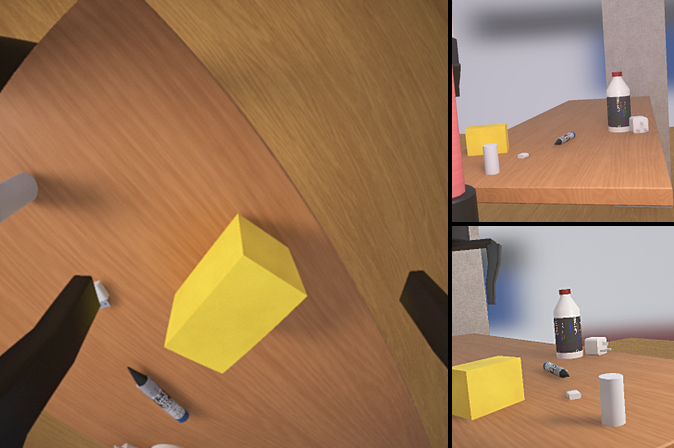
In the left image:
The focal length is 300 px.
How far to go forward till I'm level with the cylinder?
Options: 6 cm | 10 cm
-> 10 cm
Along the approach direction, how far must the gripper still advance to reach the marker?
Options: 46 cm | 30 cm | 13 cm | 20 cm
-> 13 cm
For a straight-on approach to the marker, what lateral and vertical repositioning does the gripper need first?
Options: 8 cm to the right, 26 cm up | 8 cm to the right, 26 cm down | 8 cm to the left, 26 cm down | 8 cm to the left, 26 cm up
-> 8 cm to the left, 26 cm down
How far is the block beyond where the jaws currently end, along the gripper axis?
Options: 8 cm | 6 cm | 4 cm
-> 8 cm
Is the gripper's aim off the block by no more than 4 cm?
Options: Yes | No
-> No
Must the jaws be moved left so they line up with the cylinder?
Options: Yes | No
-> Yes
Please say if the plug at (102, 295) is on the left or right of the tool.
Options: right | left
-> left
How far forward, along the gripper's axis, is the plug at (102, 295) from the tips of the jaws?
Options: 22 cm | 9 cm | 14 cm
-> 14 cm
